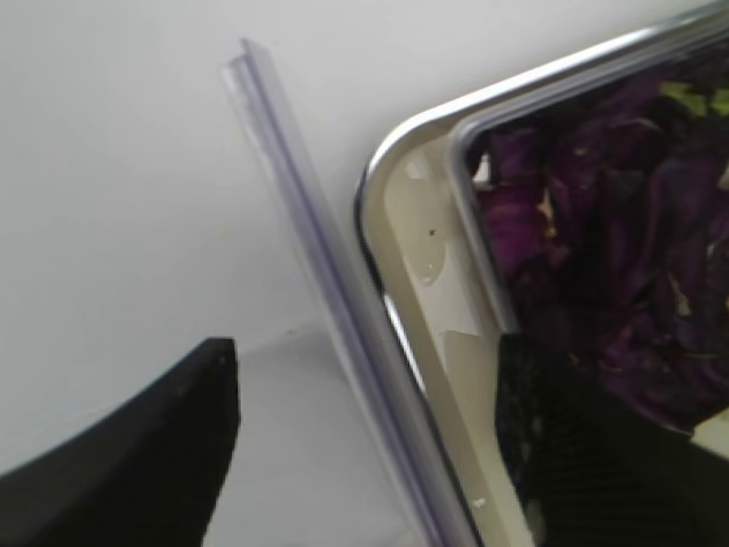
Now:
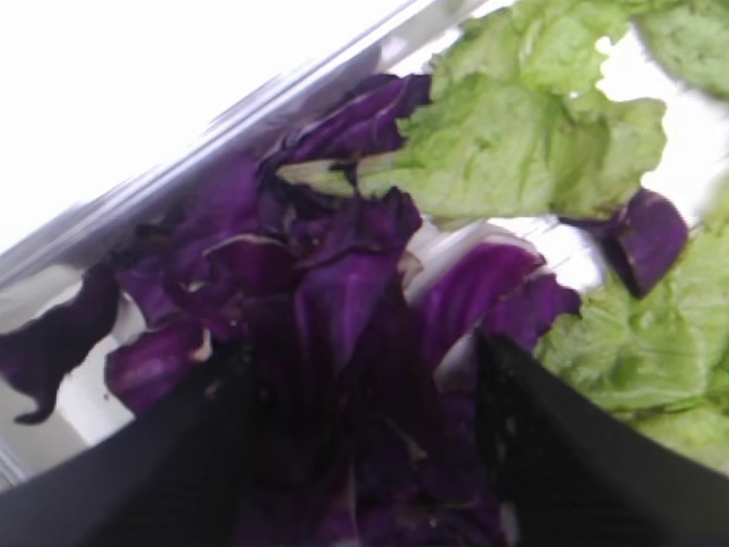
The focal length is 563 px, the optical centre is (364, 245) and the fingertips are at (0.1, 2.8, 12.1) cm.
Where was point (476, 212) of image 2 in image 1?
out of view
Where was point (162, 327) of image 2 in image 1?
[514, 183]
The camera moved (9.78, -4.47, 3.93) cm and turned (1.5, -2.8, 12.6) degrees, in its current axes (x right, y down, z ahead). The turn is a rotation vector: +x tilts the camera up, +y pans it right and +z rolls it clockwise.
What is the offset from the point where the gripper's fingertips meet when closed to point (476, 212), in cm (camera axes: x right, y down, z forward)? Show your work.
In image 1: out of view, so can't triangulate
Depth by eye ≈ 13.0 cm
Right of the camera = (x − centre x) × depth ÷ focal length = (476 − 364) × 13.0 ÷ 563 = 2.6 cm
Down from the camera = (y − centre y) × depth ÷ focal length = (212 − 245) × 13.0 ÷ 563 = -0.8 cm
From the fingertips = (right, down, depth) − fingertips = (2.6, -0.8, 13.0) − (0.1, 2.8, 12.1) = (2.5, -3.6, 0.9) cm
Would closing now pinch that exact spot? no
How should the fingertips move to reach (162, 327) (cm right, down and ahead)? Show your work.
In image 1: (514, 183)
Lens distortion: small
With the camera's turn undone = (514, 183) rotated by (-1.5, 2.8, -12.6) degrees = (527, 162)
Parallax in x = 527 − 162 = 365 px
Pixels from centre = 527 − 364 = 163 px
Depth = (focal length × move right − pixels from centre × move ahead) ÷ parallax = (563 × 9.78 − 163 × 3.93) ÷ 365 = (5506.14 − 640.59) ÷ 365 = 4865.55 ÷ 365 = 13.3 cm
Right of the camera = (x − centre x) × depth ÷ focal length = (162 − 364) × 13.3 ÷ 563 = -4.8 cm
Down from the camera = (y − centre y) × depth ÷ focal length = (327 − 245) × 13.3 ÷ 563 = 1.9 cm
From the fingertips = (right, down, depth) − fingertips = (-4.8, 1.9, 13.3) − (0.1, 2.8, 12.1) = (-4.9, -0.9, 1.2) cm
Would closing now pinch that exact spot? maybe
